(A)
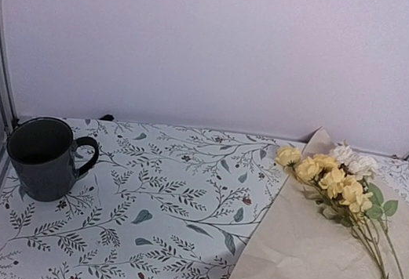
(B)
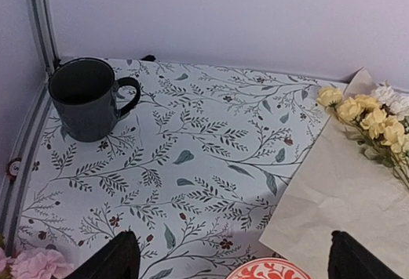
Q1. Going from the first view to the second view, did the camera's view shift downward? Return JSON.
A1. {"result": "yes"}

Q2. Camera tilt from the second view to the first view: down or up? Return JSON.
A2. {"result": "up"}

